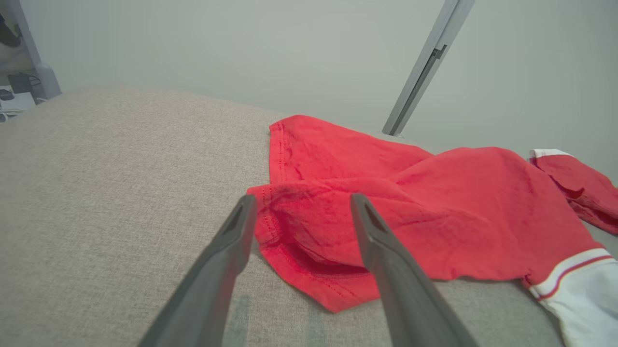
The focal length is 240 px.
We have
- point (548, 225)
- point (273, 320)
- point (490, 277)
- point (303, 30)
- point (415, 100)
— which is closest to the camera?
point (273, 320)

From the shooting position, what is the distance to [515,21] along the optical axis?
547 millimetres

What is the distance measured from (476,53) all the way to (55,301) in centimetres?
83.4

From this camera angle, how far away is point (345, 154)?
278 mm

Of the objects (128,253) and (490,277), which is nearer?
(128,253)

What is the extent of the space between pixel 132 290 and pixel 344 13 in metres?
0.606

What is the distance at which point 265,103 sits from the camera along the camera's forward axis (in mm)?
663

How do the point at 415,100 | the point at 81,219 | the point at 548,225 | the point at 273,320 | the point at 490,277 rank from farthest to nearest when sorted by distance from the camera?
1. the point at 415,100
2. the point at 548,225
3. the point at 490,277
4. the point at 81,219
5. the point at 273,320

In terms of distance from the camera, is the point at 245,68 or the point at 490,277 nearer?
the point at 490,277

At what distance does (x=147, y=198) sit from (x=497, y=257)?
0.318 m

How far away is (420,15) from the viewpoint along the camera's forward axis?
538 millimetres

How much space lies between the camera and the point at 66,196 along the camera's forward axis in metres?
0.188

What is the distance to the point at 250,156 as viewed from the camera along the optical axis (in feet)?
0.903

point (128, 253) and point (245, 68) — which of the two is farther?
point (245, 68)

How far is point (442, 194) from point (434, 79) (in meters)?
0.515

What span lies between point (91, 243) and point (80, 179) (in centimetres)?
7.6

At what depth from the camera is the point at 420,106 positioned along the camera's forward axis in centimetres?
69.2

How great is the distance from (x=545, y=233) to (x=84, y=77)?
3.109 ft

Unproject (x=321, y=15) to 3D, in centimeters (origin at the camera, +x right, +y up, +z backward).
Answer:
(3.0, 34.8, -53.2)

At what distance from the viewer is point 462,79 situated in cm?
63.9

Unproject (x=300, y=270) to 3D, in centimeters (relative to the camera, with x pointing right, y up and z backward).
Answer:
(-0.6, -7.3, -17.3)

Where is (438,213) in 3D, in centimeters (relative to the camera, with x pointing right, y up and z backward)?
(11.1, -3.8, -20.4)

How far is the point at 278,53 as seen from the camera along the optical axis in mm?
581
